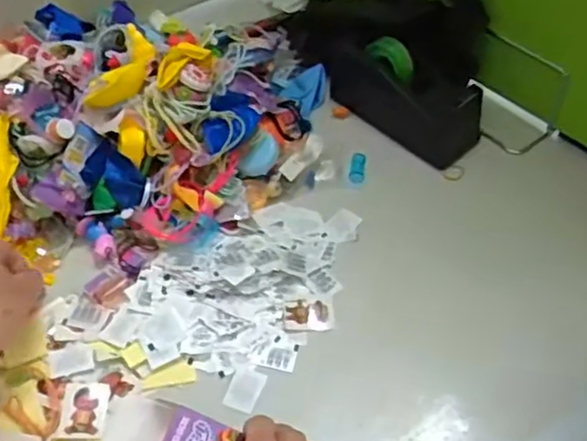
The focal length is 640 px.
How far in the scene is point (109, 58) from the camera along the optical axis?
0.592 meters

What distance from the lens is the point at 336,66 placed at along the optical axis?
640mm

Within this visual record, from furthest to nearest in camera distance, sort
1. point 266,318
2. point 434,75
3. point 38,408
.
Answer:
point 434,75, point 266,318, point 38,408

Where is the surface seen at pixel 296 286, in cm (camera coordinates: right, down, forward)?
(0.3, 5.3, 52.3)

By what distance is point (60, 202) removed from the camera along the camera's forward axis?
536 millimetres

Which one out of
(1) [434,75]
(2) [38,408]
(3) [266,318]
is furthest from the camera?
(1) [434,75]

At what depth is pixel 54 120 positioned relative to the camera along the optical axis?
533 mm

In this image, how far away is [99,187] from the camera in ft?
1.797

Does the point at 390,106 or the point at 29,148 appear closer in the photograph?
the point at 29,148

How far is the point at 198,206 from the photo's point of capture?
54.9cm

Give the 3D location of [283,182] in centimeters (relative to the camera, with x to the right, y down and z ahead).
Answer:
(-0.9, -3.4, 58.0)

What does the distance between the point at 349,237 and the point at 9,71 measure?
33.9 centimetres

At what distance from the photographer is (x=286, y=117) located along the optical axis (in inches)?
24.21

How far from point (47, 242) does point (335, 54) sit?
1.075ft

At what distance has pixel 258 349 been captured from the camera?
19.44 inches

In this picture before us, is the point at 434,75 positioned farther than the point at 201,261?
Yes

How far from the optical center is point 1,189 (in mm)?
524

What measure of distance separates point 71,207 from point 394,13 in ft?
1.114

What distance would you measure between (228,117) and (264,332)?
186 millimetres

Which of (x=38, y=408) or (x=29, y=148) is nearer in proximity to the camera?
(x=38, y=408)

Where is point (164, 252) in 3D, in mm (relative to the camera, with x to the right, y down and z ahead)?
(-108, 27, 535)

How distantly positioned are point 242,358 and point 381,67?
11.94 inches

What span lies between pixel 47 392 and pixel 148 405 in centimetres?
11.4
